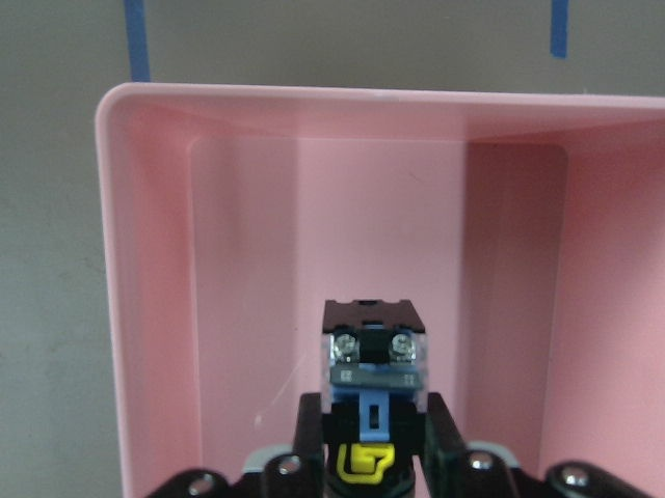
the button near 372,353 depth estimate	14 centimeters
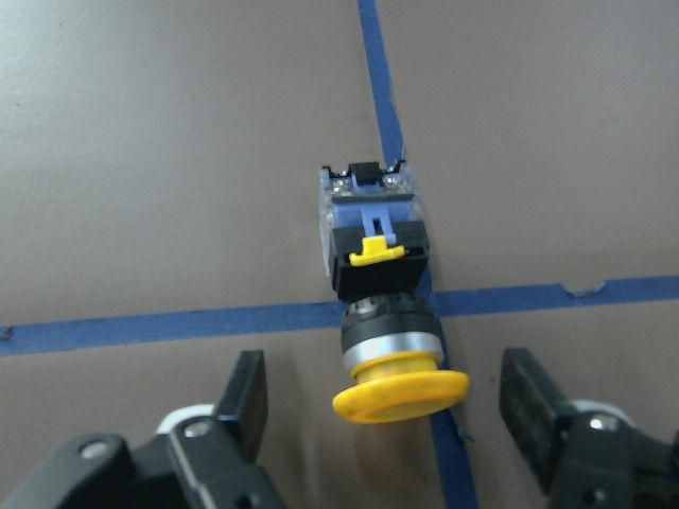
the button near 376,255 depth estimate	14 centimeters
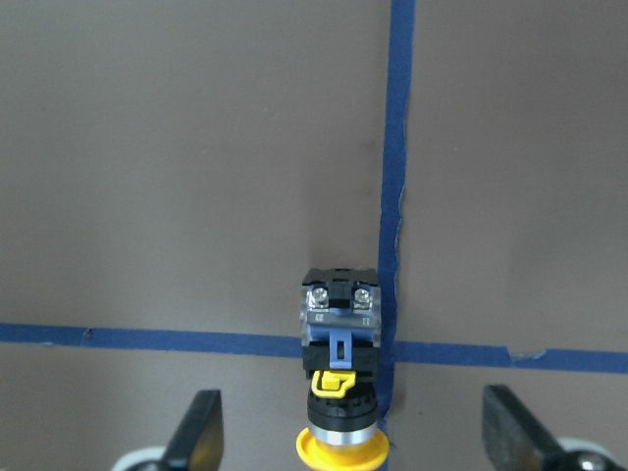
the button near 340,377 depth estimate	17 centimeters
